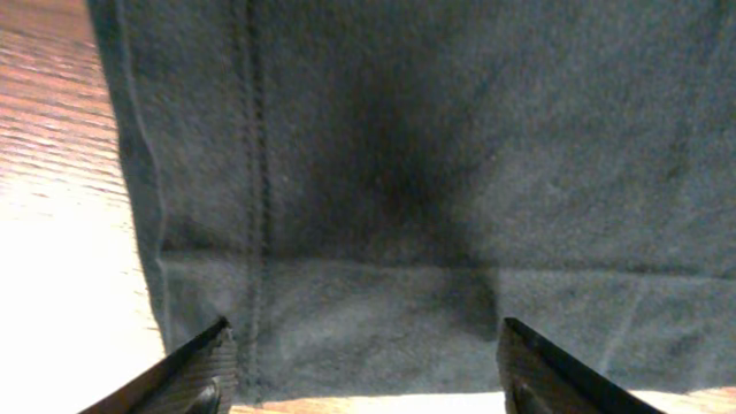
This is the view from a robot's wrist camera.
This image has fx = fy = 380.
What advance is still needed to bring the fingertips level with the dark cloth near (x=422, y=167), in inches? around 0.4 in
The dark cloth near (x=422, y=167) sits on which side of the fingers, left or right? right
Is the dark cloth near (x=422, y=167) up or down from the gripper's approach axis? up
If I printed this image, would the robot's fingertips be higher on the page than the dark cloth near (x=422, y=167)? no
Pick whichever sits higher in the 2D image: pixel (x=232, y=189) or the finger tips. pixel (x=232, y=189)
